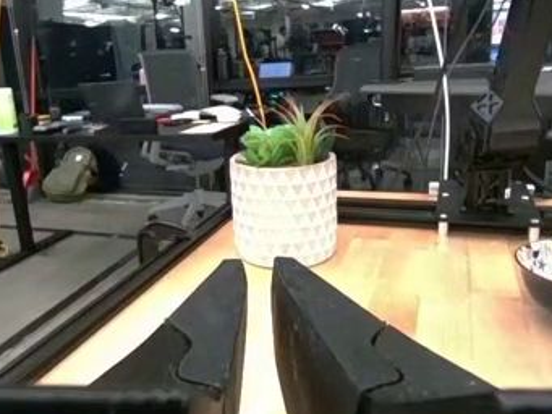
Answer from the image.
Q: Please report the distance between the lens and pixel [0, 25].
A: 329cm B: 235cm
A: A
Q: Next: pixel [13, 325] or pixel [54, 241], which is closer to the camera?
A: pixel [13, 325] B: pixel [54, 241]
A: A
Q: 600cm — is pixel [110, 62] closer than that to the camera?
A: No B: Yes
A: B
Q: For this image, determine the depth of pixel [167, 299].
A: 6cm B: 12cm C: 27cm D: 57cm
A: D
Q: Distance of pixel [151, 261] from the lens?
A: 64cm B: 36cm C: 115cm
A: A
